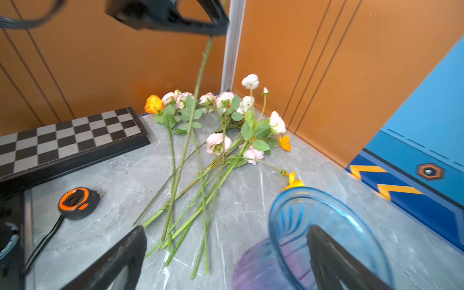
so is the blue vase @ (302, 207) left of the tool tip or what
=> no
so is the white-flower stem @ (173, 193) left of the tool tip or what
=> yes
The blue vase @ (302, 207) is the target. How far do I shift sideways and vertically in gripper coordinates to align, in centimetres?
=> The alignment correction needed for the blue vase @ (302, 207) in the gripper frame is 8.3 cm to the right and 5.2 cm down.
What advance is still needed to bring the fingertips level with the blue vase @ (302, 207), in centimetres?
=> 6.3 cm from the fingertips.
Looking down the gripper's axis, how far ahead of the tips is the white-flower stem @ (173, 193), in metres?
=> That'd be 0.213 m.
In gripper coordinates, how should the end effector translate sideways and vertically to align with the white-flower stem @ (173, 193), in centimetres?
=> Go 11.5 cm to the left and 17.6 cm down.
